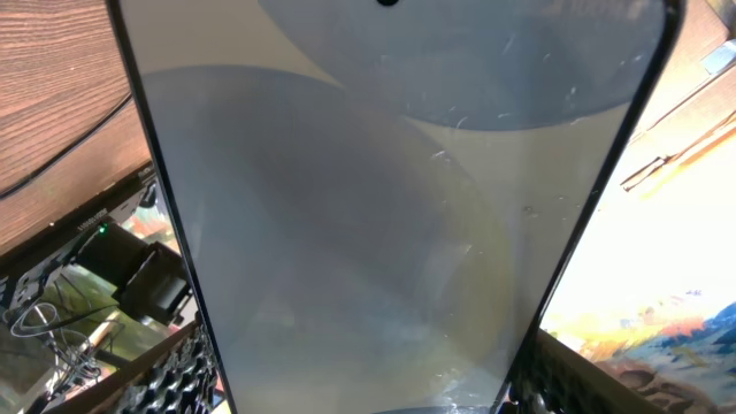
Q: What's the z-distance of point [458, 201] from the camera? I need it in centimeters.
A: 6.5 cm
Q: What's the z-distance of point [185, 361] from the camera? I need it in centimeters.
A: 7.8 cm
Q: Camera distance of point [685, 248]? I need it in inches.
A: 39.7 in
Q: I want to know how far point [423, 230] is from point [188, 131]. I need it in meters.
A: 0.044 m
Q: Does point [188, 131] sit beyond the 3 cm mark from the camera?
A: Yes
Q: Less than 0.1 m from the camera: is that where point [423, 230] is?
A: Yes
